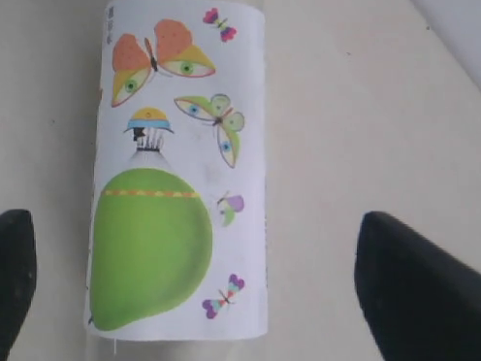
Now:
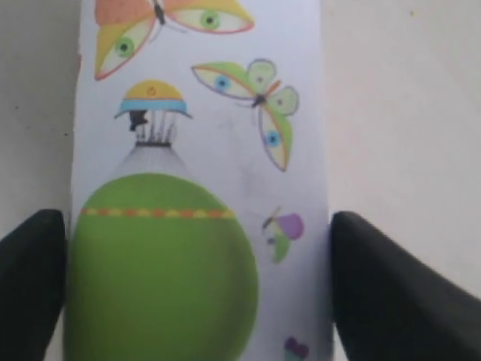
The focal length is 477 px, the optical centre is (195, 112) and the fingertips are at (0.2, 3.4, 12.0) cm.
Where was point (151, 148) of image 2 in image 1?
[147, 152]
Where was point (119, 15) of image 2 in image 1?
[128, 64]
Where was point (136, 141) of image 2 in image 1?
[137, 147]
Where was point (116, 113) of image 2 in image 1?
[125, 129]
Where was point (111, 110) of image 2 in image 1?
[121, 126]
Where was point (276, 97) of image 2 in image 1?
[229, 119]
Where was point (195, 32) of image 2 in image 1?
[177, 76]
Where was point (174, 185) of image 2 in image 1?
[160, 176]
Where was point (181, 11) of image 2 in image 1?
[168, 62]
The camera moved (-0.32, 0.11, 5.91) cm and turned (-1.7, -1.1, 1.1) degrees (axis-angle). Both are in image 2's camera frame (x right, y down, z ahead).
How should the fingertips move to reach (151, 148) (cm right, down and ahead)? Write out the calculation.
In image 1: (147, 152)
Lens distortion: small
Corrected for the turn = (147, 152) rotated by (1.7, 1.1, -1.1) degrees = (157, 139)
Disparity in y = 139 - 148 = -9 px, too small to triangulate
Depth by eye ≈ 10.2 cm
Right of the camera = (x - centre x) × depth / focal length = (151 - 195) × 10.2 / 477 = -0.9 cm
Down from the camera = (y - centre y) × depth / focal length = (148 - 112) × 10.2 / 477 = 0.8 cm
Offset = (right, down, depth) - fingertips = (-0.9, 0.8, 10.2) - (0.2, 3.4, 12.0) = (-1.1, -2.6, -1.8) cm
Between the fingers? no
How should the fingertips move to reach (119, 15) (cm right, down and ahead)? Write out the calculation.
In image 1: (128, 64)
Lens distortion: small
Corrected for the turn = (128, 64) rotated by (1.7, 1.1, -1.1) degrees = (136, 51)
Disparity in y = 51 - 15 = 36 px
Pixels from centre = 51 - 112 = -61 px
Depth = (focal length × move down - pixels from centre × move ahead) / disparity = (477 × 0.11 - (-61) × 5.91) / 36 = (52.47 - (-360.51)) / 36 = 412.98 / 36 = 11.5 cm
Right of the camera = (x - centre x) × depth / focal length = (119 - 195) × 11.5 / 477 = -1.8 cm
Down from the camera = (y - centre y) × depth / focal length = (15 - 112) × 11.5 / 477 = -2.3 cm
Offset = (right, down, depth) - fingertips = (-1.8, -2.3, 11.5) - (0.2, 3.4, 12.0) = (-2.0, -5.7, -0.5) cm
Between the fingers? no
